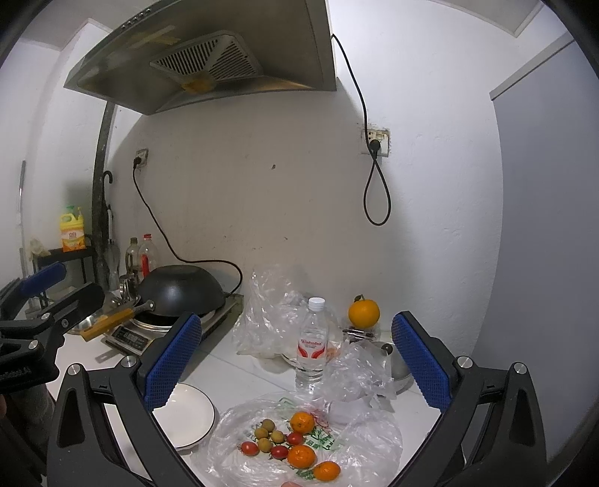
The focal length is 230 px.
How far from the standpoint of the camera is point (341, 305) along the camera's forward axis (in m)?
0.75

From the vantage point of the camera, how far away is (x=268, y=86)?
0.69 meters

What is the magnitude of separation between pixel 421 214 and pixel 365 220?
0.20 meters

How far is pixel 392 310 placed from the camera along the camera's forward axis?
72.1cm

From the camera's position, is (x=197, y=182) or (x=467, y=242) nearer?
(x=467, y=242)

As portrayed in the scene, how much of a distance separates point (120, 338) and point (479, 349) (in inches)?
38.30

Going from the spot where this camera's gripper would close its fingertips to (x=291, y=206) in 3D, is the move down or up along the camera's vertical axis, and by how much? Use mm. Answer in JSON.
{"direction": "up", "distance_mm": 161}

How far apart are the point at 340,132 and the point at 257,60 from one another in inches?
14.79

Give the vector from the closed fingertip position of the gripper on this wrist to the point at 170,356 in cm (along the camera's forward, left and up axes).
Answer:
(-5.4, 5.2, -0.9)

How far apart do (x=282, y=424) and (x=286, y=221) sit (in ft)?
1.93

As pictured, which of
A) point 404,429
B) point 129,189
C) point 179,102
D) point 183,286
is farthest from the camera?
point 129,189

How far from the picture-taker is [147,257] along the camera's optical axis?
0.75m

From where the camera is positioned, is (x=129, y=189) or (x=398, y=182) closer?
(x=398, y=182)

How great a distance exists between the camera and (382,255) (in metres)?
0.71

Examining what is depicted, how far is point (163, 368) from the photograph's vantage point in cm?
6.8

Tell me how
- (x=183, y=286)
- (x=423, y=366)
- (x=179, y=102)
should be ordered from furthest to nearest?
(x=179, y=102) → (x=183, y=286) → (x=423, y=366)

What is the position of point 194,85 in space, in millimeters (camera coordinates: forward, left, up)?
(564, 334, 520)

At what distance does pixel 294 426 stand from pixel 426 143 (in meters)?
0.85

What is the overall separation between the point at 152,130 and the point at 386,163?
101.4cm

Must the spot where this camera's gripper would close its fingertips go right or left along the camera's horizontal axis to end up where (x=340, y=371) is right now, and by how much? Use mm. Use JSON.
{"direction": "right", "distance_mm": 80}

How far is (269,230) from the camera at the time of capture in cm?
77.0

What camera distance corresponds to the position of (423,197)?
25.87 inches

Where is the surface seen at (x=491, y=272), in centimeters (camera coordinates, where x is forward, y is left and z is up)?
(62.5, -72.9, -10.2)

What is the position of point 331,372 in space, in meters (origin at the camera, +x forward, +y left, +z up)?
(0.381, -0.066, -0.240)

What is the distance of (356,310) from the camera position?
636 millimetres

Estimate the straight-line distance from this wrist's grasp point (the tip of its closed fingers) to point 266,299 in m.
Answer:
0.38

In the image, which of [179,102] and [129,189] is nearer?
[179,102]
